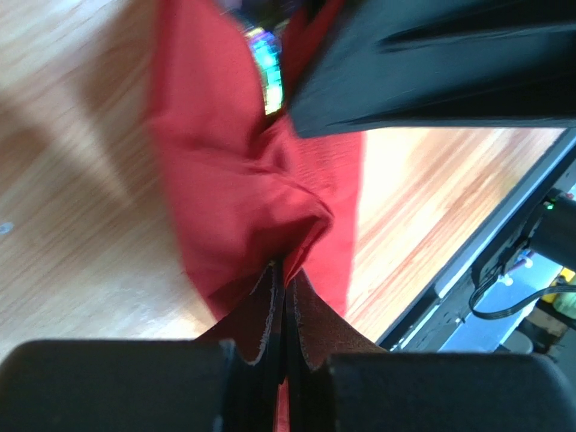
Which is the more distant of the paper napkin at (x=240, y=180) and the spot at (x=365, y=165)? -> spot at (x=365, y=165)
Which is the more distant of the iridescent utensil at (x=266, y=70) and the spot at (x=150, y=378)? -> iridescent utensil at (x=266, y=70)
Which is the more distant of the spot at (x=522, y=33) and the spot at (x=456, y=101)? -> spot at (x=456, y=101)
